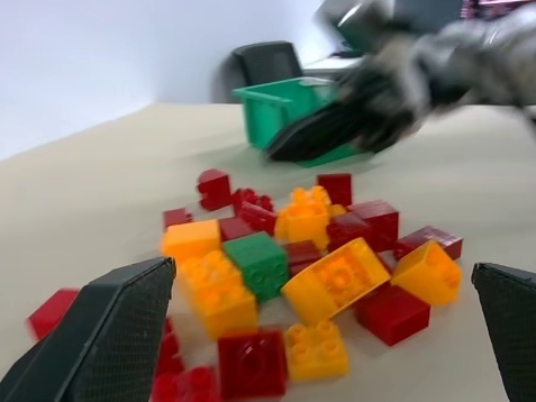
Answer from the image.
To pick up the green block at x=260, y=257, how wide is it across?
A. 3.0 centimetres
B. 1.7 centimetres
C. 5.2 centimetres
A. 3.0 centimetres
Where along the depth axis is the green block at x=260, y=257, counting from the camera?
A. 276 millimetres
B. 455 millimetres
A. 276 millimetres
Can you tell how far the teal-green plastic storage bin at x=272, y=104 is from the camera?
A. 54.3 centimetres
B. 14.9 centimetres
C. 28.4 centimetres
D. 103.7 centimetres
A. 54.3 centimetres
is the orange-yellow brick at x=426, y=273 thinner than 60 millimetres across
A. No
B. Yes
B. Yes
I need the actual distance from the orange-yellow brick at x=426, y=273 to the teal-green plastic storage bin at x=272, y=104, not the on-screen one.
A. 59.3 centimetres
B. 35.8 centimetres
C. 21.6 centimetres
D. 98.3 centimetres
B. 35.8 centimetres
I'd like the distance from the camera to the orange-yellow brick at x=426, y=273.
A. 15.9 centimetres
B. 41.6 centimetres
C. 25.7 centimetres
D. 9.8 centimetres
C. 25.7 centimetres
